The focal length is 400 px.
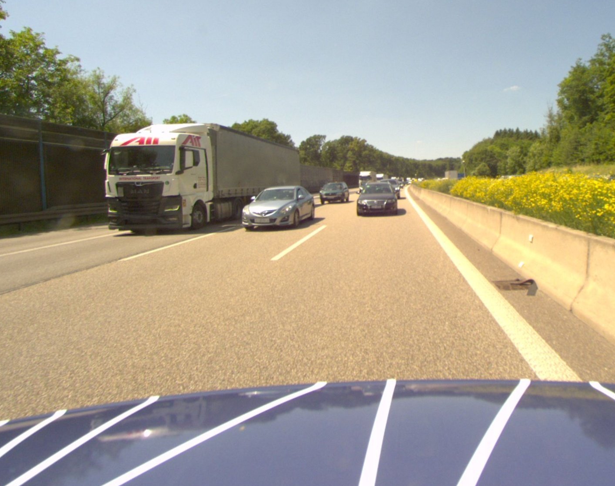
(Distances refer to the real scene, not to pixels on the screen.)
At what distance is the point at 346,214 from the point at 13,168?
45.5 feet

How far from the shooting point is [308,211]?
1573cm

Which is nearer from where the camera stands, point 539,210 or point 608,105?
point 539,210

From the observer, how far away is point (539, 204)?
6.21 m

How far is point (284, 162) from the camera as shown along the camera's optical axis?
82.9ft

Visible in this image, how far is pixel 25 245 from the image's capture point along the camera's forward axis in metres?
14.7

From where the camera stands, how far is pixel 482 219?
8514 mm

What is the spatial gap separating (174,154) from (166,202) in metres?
1.56

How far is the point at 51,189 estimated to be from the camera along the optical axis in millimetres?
20704

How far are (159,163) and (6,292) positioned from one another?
8.81 meters

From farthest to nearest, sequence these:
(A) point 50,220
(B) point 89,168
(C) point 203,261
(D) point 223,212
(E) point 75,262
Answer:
(B) point 89,168
(A) point 50,220
(D) point 223,212
(E) point 75,262
(C) point 203,261

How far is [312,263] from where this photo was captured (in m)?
8.43

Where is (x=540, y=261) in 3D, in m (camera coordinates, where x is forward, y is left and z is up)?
(5.13, -3.31, -0.30)

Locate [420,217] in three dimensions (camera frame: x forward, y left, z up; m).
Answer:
(16.03, -4.86, 1.04)

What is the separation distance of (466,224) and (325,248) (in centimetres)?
394

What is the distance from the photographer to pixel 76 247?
13.4 m

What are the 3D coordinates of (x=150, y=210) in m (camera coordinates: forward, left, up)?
(14.31, 4.85, 1.18)

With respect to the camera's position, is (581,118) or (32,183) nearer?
(32,183)

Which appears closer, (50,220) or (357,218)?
(357,218)

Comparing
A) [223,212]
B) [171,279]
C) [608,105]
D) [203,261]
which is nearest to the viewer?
[171,279]

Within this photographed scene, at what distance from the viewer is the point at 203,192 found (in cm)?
1569

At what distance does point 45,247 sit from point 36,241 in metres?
2.17

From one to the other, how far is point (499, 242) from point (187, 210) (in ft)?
35.1
